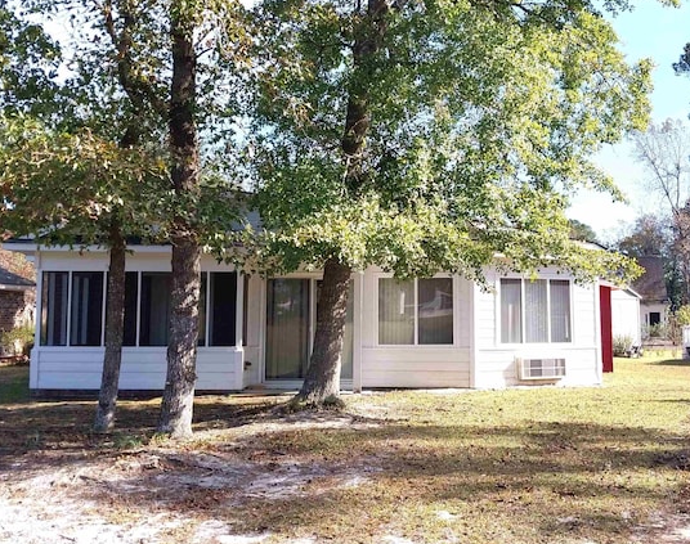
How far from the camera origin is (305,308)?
1515 cm

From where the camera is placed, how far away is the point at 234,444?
9.03 metres

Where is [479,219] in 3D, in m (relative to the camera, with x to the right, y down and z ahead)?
(1.77, -0.69, 9.81)

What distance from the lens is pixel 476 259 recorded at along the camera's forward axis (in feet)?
33.2

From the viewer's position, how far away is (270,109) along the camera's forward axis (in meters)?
9.31

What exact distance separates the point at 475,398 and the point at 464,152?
5440 mm

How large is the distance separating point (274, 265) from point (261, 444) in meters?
2.41

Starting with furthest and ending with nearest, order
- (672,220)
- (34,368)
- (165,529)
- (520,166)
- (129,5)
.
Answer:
1. (672,220)
2. (34,368)
3. (520,166)
4. (129,5)
5. (165,529)

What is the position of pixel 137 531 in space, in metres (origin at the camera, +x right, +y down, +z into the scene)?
(-1.59, 1.99, 5.67)

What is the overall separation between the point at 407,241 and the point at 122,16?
426cm

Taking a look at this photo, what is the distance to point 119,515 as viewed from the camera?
6120mm

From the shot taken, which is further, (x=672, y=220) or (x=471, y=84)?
(x=672, y=220)

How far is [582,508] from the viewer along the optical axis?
20.3 ft

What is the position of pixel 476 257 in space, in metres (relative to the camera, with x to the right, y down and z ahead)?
(1.78, -0.19, 10.09)

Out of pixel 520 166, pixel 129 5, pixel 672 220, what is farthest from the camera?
pixel 672 220

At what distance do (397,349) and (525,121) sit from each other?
6544 millimetres

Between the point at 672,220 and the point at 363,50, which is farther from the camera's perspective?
the point at 672,220

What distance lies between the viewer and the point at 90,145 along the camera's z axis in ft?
24.3

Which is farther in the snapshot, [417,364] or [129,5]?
[417,364]

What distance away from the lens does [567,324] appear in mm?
15645

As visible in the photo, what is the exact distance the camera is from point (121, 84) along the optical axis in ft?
29.7

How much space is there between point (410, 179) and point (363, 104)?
1.37 m

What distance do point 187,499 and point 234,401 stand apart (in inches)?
255
